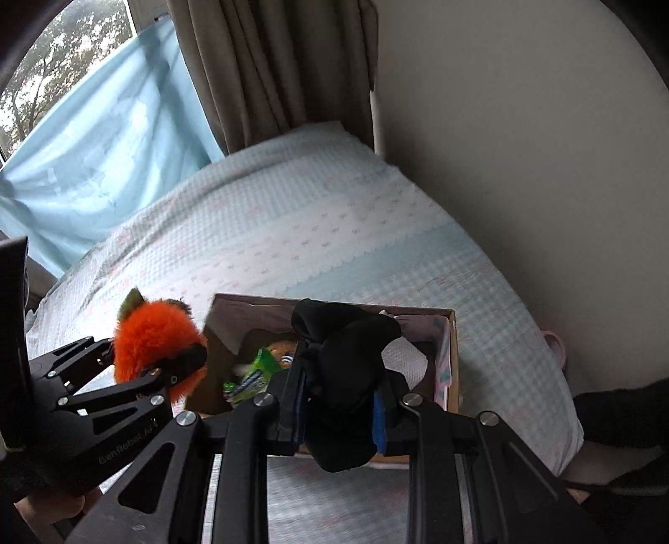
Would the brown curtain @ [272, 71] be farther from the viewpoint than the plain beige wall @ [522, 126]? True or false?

True

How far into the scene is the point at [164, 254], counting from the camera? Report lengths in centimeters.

54.2 centimeters

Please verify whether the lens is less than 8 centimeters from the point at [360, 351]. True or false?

False

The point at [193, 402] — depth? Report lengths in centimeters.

27.1 centimeters

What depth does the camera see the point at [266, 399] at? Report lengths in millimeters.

78 millimeters

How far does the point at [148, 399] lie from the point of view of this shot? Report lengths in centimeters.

8.3 centimeters

